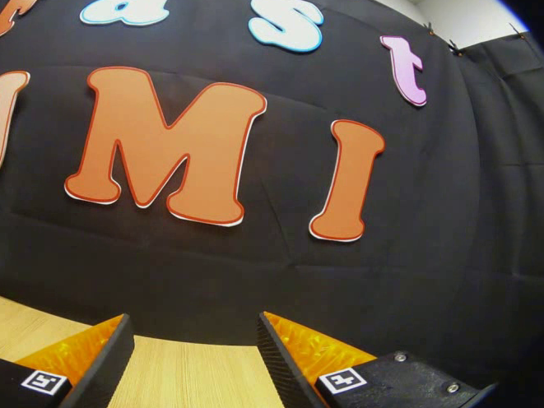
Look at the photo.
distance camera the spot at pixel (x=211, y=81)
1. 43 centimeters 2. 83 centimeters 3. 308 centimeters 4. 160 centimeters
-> 1
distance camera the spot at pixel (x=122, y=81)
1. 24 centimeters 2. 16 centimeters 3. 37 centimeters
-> 3
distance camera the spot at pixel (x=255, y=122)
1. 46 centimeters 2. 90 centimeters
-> 1
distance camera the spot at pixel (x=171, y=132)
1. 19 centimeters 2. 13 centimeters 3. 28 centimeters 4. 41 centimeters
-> 4
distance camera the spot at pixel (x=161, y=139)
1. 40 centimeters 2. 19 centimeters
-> 1
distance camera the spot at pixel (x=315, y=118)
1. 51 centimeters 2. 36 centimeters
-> 1
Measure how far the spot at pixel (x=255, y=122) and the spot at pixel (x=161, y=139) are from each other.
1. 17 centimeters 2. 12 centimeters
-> 1
